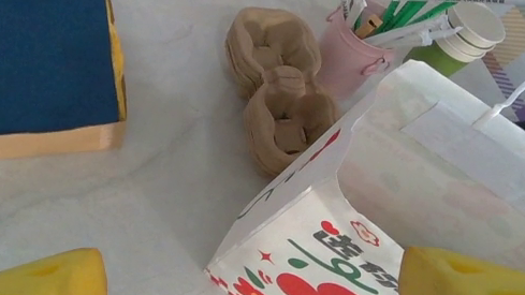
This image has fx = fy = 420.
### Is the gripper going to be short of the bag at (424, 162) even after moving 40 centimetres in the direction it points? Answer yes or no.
no

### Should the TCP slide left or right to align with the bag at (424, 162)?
Right!

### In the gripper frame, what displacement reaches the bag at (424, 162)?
Right: 13.8 centimetres, down: 10.8 centimetres, forward: 20.9 centimetres

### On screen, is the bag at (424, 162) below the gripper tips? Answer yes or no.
No

